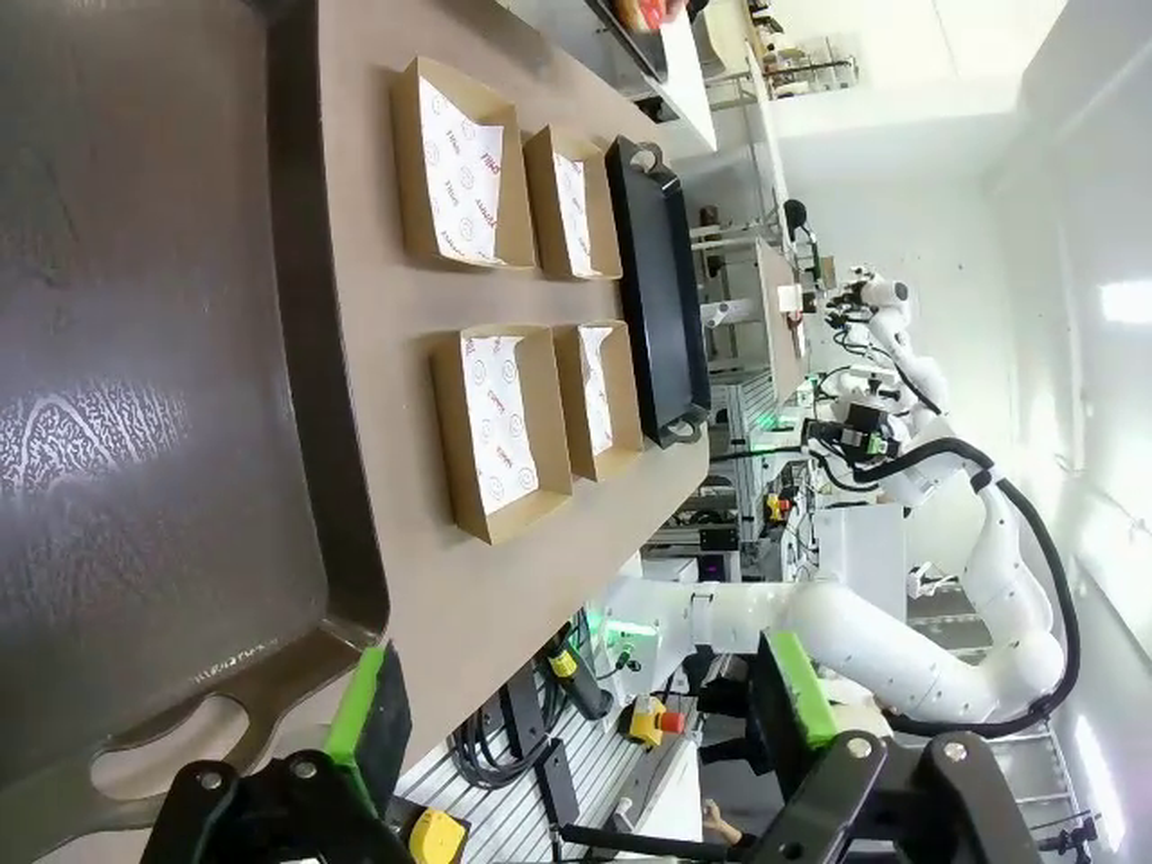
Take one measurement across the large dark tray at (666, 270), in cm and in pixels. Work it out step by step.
Physical size ≈ 41.5 cm
Edges: (639, 147), (678, 440)
Size in the image = √((678 − 639)² + (440 − 147)²) = 296 px
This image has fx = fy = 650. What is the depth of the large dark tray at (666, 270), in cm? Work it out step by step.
Depth = focal length × physical size / size in the image = 650 × 41.5 / 296 = 91.1 cm
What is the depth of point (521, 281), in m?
0.544
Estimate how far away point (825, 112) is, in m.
3.611
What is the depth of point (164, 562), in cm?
23.8
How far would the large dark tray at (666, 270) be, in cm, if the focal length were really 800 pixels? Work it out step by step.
Depth = focal length × physical size / size in the image = 800 × 41.5 / 296 = 112.2 cm
